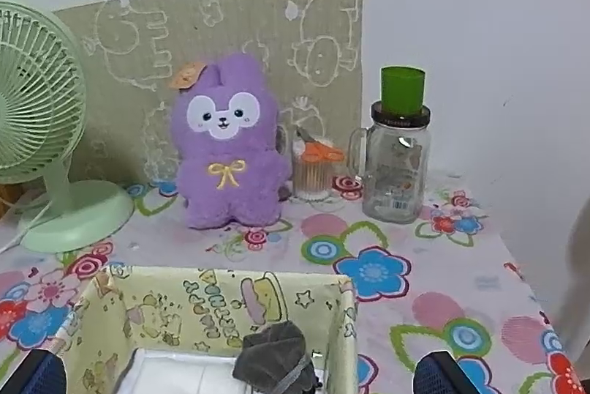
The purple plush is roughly 12.2 cm across.
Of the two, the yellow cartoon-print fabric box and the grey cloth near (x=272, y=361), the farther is the yellow cartoon-print fabric box.
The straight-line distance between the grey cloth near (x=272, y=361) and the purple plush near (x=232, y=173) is 28.2 cm.
